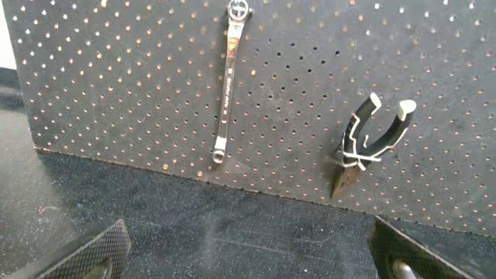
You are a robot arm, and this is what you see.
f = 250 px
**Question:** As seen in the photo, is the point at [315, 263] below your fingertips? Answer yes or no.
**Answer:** Yes.

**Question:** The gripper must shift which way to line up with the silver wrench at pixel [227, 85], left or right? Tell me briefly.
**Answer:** Relative to the end effector, the silver wrench at pixel [227, 85] falls on the left.

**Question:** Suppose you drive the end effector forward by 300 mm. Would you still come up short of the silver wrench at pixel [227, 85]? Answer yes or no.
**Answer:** no

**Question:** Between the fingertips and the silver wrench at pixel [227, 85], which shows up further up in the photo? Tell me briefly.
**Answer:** The silver wrench at pixel [227, 85] is further up in the photo.

